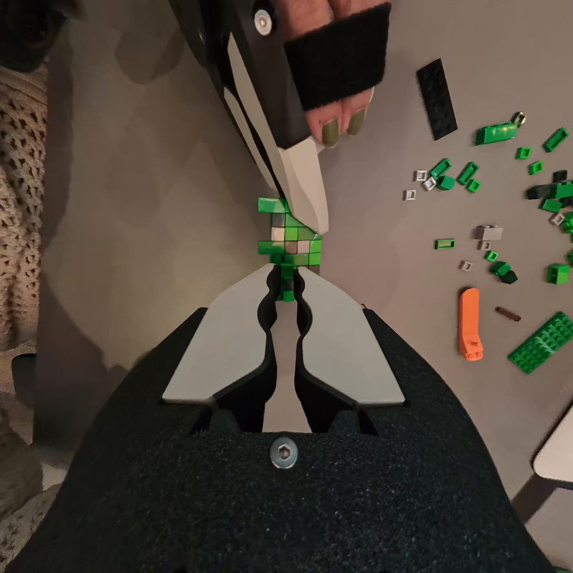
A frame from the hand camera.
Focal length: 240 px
more remote of the black plate at (435, 99) and the orange brick separator at (469, 322): orange brick separator
real distance the orange brick separator at (469, 322) to the panel at (288, 235) (centimetres): 20
the green studded plate at (545, 344) minus the panel at (288, 235) depth (centimetres): 10
